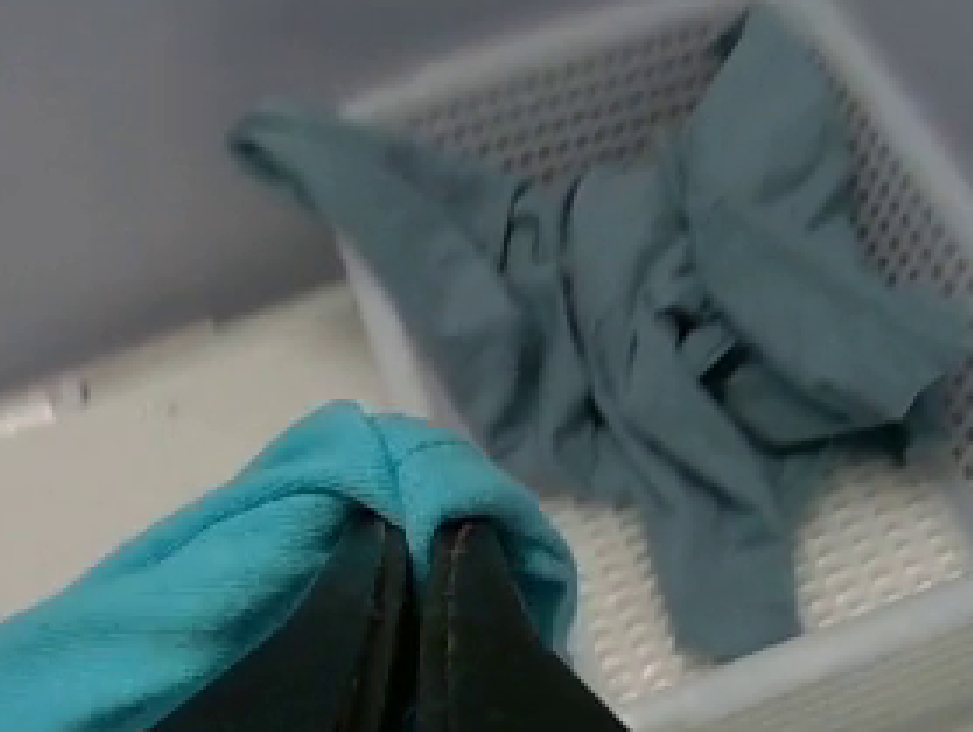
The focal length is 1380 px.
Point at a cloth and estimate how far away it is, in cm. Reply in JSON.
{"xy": [666, 334], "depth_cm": 60.6}
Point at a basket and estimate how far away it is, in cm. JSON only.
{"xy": [915, 548], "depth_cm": 62.1}
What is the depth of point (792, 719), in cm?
58.9
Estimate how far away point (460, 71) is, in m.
0.666
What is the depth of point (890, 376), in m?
0.566
